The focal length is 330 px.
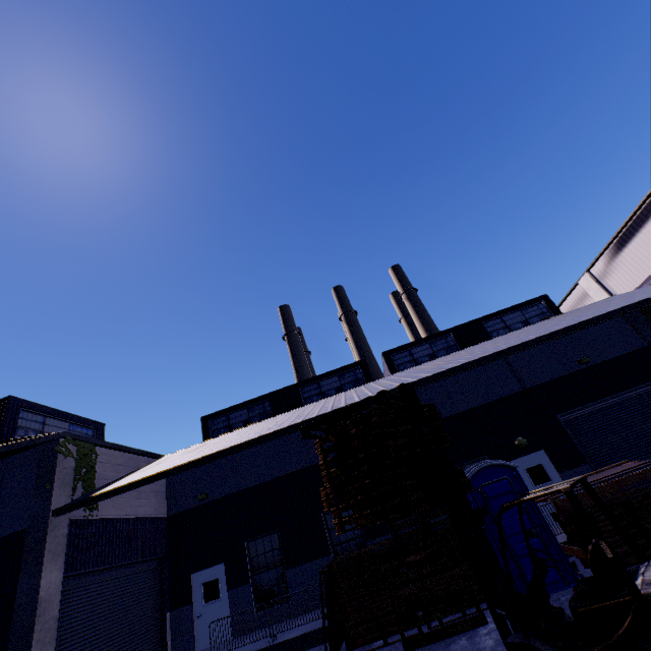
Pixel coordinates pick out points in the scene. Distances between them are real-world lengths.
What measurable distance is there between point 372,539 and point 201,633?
7.60m

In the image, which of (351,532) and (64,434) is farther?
(351,532)

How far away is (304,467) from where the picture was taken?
1502 cm

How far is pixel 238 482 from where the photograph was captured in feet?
49.9

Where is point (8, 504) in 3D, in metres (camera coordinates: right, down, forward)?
(-10.12, 5.70, 10.40)

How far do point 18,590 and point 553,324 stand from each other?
18641 millimetres

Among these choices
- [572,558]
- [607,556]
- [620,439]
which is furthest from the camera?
[620,439]

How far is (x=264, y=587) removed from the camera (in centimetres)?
1320

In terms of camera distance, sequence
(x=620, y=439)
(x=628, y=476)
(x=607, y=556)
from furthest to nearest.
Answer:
1. (x=620, y=439)
2. (x=628, y=476)
3. (x=607, y=556)

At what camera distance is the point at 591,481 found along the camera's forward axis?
7.92m

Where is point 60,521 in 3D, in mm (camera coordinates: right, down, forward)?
(-8166, 6034, 10031)

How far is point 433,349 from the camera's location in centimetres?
1998

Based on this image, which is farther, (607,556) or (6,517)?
(6,517)

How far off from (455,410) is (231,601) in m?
12.3

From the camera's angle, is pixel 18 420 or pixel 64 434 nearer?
pixel 64 434

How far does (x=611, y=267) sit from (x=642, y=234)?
230 cm

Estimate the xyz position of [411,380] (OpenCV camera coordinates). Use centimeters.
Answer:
(272, 175, 1029)

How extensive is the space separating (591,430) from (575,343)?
4043mm

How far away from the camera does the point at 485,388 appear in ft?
50.2

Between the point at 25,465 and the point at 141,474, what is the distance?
12.5 feet

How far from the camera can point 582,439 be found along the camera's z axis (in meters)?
13.8

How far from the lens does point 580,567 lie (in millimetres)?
8594

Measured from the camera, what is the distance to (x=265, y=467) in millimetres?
15328
